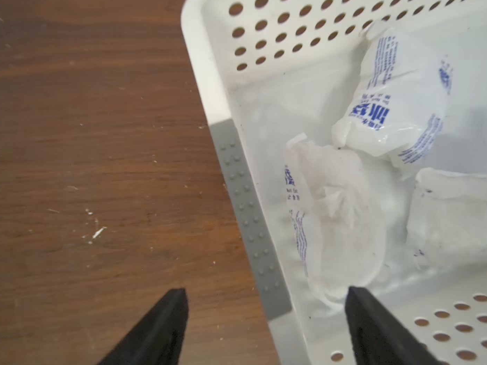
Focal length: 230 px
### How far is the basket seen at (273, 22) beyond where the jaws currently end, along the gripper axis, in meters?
~0.121 m.

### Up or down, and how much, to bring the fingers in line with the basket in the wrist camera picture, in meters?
Up: 0.100 m.

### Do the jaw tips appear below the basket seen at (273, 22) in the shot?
Yes.

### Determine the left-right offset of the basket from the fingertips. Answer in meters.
Right: 0.007 m.

